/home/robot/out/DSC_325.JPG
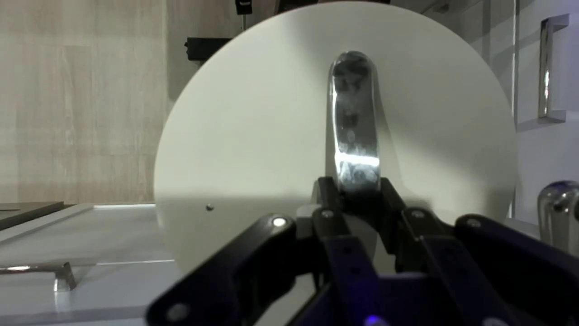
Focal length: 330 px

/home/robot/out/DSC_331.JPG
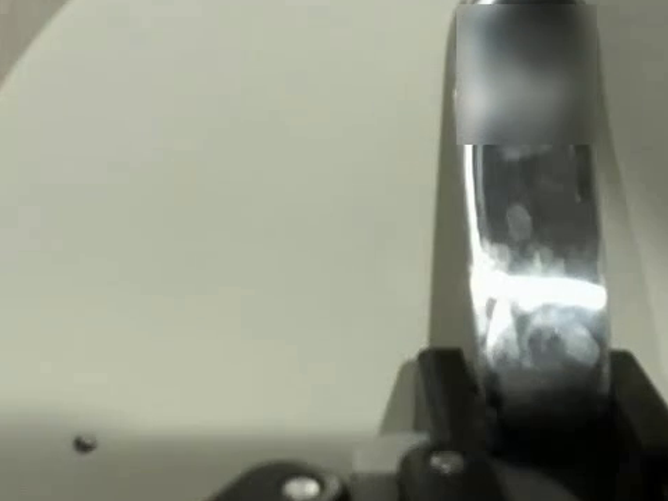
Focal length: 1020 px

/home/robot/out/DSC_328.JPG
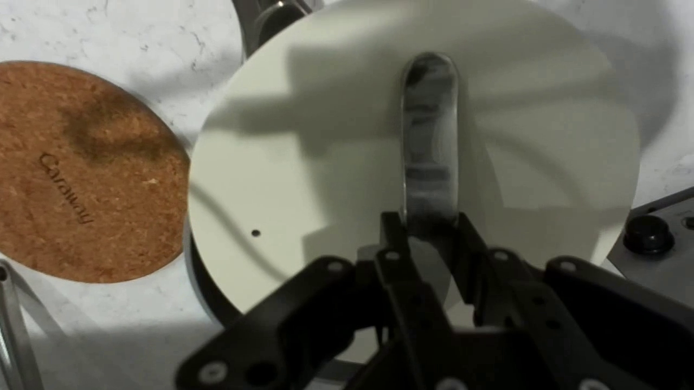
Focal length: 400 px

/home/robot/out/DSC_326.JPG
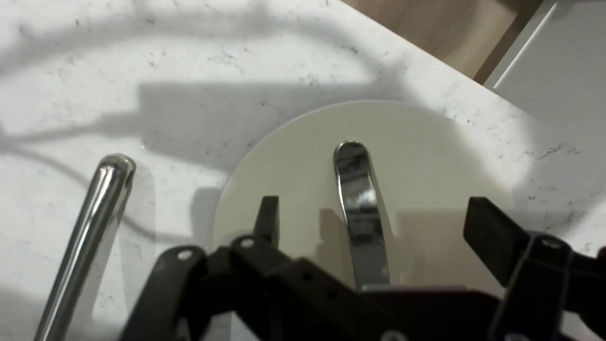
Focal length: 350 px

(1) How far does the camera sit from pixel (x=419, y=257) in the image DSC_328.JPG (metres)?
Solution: 0.158
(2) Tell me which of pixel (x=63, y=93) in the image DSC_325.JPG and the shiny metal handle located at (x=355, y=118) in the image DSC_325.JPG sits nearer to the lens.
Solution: shiny metal handle located at (x=355, y=118) in the image DSC_325.JPG
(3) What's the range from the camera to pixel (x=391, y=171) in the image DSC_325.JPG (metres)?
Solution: 0.175
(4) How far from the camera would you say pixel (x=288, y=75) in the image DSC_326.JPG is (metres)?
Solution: 0.203
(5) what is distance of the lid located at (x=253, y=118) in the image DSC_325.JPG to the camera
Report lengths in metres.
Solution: 0.162
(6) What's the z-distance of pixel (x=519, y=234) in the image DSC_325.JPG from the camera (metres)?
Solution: 0.114
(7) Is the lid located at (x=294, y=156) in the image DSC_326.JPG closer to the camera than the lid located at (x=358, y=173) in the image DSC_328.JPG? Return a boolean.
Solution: false
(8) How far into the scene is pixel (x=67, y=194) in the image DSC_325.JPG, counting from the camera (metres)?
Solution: 1.149
